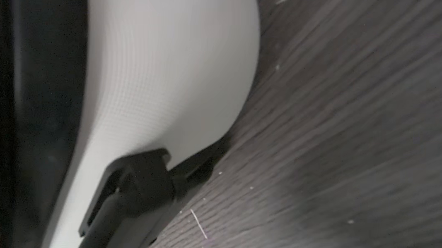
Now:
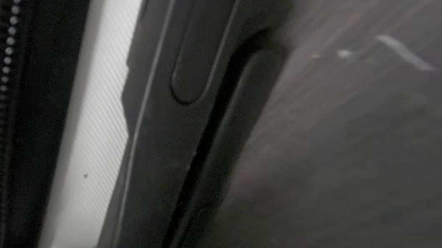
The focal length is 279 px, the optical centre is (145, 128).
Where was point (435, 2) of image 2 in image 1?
[207, 202]
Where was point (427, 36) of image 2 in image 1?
[206, 219]
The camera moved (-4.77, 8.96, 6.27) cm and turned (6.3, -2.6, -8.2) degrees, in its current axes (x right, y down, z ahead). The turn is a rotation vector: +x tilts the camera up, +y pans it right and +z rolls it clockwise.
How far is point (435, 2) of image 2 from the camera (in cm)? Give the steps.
Match in image 1: (207, 202)
Lens distortion: small, but non-square pixels can throw off triangulation
Estimated depth ≈ 7.7 cm
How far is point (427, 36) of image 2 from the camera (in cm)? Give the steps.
Match in image 1: (206, 219)
Lens distortion: small, but non-square pixels can throw off triangulation
Estimated depth ≈ 7.8 cm
